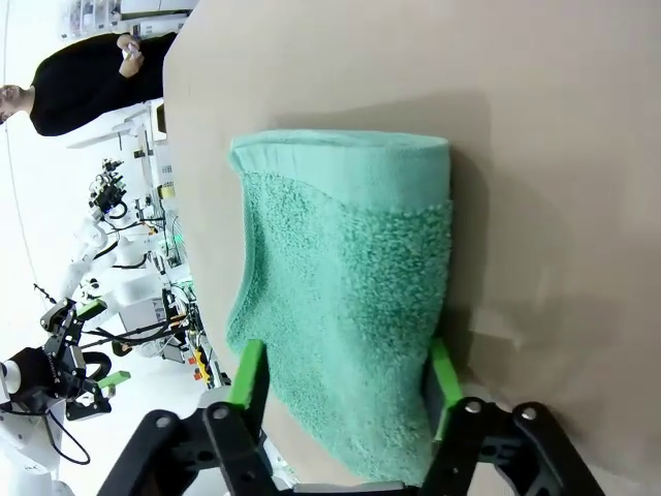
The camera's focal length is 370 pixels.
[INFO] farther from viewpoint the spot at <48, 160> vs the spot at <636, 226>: spot at <48, 160>
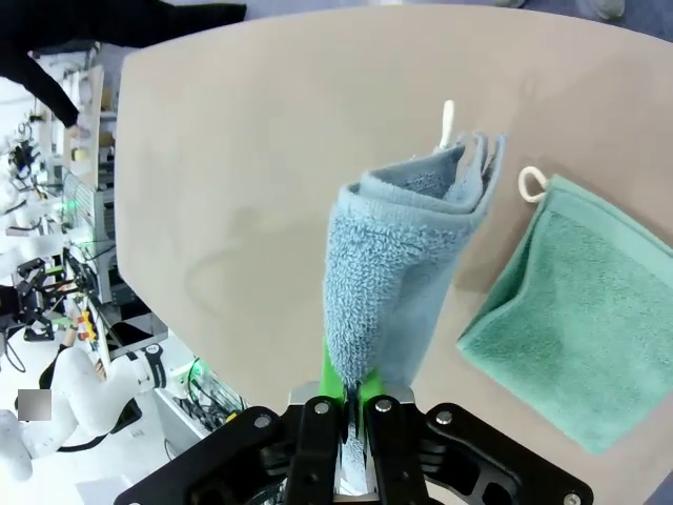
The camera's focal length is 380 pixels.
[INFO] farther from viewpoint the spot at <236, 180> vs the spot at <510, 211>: spot at <236, 180>
